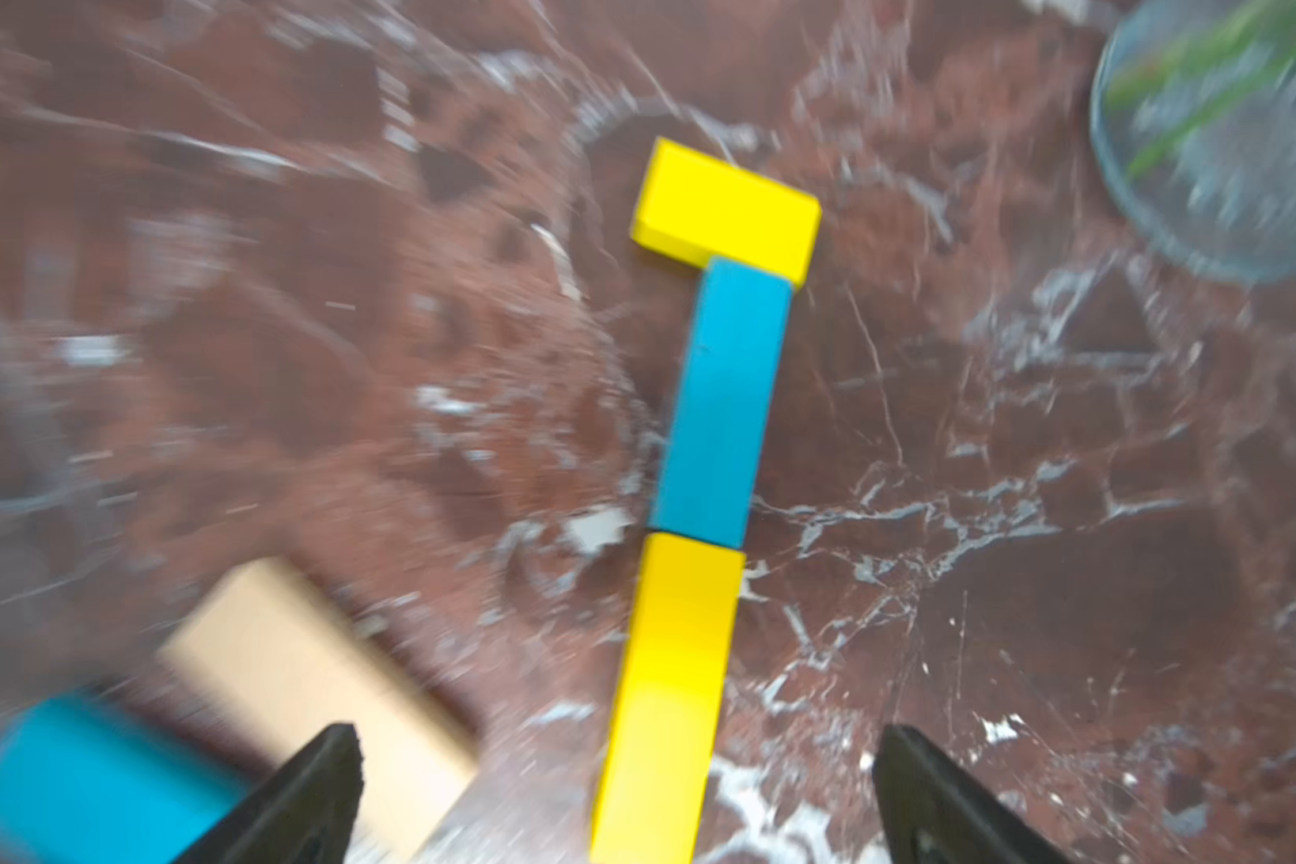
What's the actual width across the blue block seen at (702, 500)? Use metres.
~0.030 metres

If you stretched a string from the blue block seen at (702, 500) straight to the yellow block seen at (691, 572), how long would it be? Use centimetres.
~2.2 centimetres

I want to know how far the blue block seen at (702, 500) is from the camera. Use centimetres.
~17.4 centimetres

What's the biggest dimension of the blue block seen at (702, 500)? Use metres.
~0.089 metres

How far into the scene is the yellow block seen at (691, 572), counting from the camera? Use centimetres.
~17.0 centimetres

